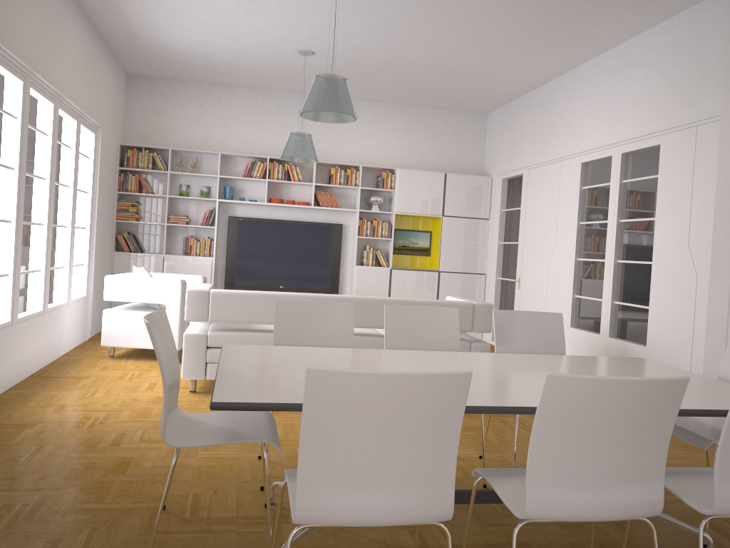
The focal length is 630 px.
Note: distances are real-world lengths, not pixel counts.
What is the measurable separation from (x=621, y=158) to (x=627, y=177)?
20cm

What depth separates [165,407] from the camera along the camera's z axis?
95.2 inches

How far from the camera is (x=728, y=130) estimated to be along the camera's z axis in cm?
469

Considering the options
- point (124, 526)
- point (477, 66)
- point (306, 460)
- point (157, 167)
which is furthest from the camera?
point (157, 167)

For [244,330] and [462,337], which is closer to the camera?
[244,330]

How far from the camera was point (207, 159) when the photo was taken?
9.04 meters

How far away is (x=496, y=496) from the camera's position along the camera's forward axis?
9.52ft

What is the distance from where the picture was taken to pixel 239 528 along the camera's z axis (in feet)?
9.09

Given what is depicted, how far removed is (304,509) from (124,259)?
24.6 feet

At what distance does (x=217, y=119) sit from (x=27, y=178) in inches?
166

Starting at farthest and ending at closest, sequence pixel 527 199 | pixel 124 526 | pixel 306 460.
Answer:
pixel 527 199 → pixel 124 526 → pixel 306 460

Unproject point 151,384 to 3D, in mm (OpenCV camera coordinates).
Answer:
(-1816, 1049, 5375)

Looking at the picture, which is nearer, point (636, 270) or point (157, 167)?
point (636, 270)

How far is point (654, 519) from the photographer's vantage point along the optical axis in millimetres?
2873

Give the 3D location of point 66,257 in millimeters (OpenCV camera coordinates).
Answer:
(-3041, -36, 6443)

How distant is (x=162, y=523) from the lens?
2.77m

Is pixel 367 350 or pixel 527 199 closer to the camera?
pixel 367 350

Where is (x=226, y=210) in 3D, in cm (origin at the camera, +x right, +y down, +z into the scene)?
(-200, -72, 911)

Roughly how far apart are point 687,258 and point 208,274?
6.02 m

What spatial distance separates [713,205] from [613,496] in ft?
12.6

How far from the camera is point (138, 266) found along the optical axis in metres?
8.62

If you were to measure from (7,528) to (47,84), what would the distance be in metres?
3.95

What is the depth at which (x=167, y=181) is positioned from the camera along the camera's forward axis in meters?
8.94
